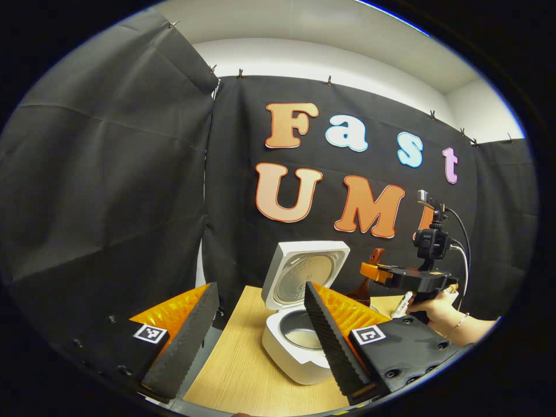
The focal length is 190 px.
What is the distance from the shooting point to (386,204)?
0.863m

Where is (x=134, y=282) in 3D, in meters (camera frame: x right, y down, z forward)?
(-0.481, 0.291, 0.442)

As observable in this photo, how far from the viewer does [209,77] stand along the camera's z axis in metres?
0.765

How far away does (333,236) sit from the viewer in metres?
0.900

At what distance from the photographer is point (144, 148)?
0.471 metres

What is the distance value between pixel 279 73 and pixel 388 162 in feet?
2.920

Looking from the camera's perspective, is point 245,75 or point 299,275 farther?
point 245,75

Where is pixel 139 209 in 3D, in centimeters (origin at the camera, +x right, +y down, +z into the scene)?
(-45.2, 0.2, 48.8)

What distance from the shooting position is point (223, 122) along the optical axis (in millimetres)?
903

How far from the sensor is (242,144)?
0.938 m

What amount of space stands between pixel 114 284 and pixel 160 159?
1.721ft

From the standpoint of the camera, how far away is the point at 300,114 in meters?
0.878

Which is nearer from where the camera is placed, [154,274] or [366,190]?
[154,274]

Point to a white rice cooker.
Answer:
[296,354]

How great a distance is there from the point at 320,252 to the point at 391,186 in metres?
0.714

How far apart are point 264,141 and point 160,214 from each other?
64.3 cm

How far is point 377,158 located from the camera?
2.821 feet
